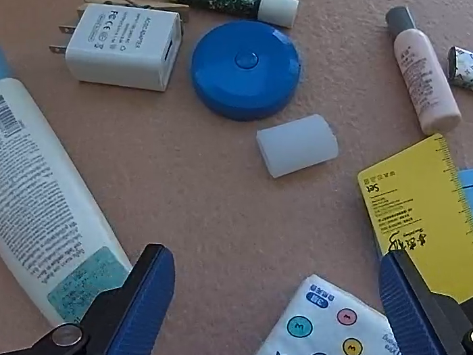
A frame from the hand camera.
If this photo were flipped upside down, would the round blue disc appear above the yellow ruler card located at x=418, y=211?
no
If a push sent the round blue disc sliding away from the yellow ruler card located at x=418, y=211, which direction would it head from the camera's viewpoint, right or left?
left
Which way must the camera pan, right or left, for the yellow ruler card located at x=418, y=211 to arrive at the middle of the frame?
right
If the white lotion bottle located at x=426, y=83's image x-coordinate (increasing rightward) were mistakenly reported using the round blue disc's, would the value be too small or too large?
too small
